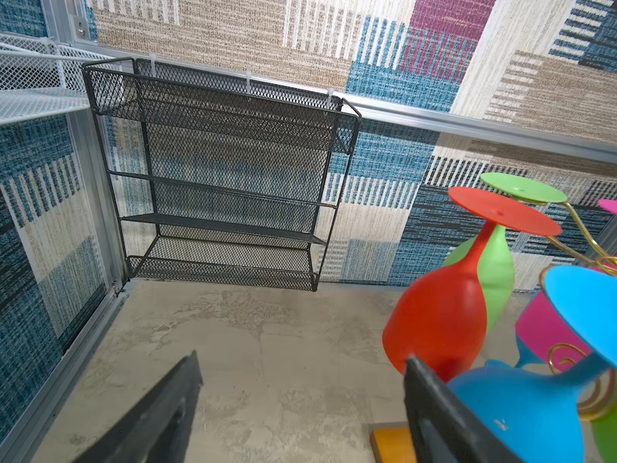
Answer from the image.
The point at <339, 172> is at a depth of 54 centimeters.
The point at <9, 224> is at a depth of 31 centimeters.
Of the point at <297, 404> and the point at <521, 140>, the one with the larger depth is the point at <521, 140>.
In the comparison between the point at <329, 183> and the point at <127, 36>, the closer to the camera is the point at <127, 36>.
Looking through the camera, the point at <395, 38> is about 43 centimeters away.
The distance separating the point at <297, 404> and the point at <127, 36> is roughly 58 centimeters.
